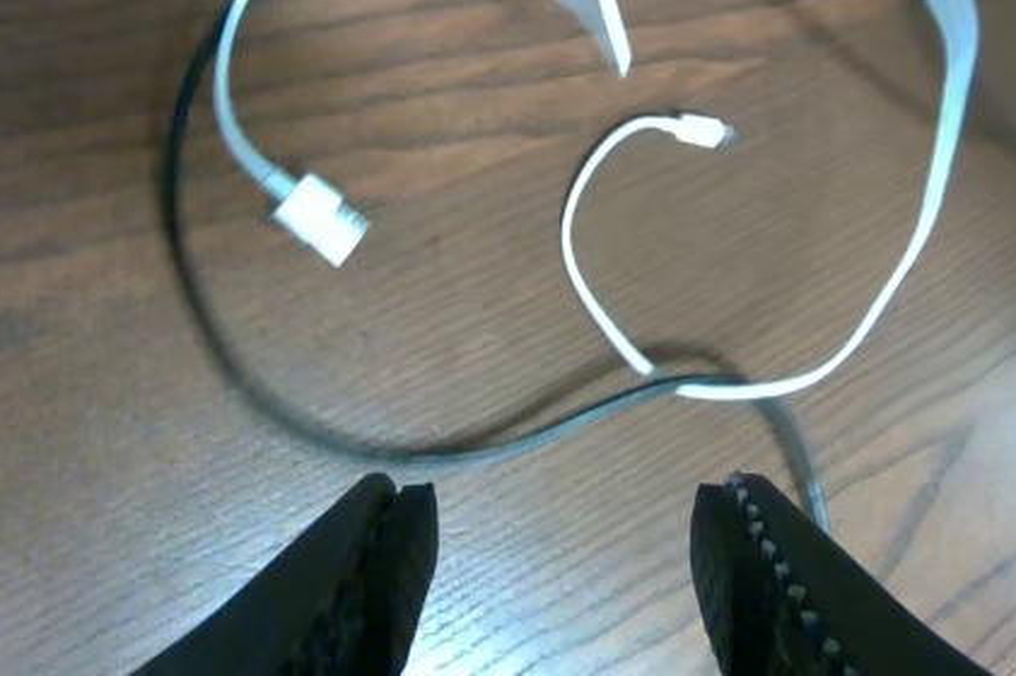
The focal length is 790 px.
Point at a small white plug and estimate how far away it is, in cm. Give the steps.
Location: (314, 213)
Endpoints: (291, 193), (356, 244)
Span in pixels = √((356 - 291)² + (244 - 193)²) = 83 px
Actual span ≈ 2.5 cm
Depth = focal length · actual span / span in pixels = 790 · 2.5 / 83 = 23.8 cm
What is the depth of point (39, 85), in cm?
22.1
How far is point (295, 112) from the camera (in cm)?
24.9
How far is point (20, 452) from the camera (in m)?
0.21
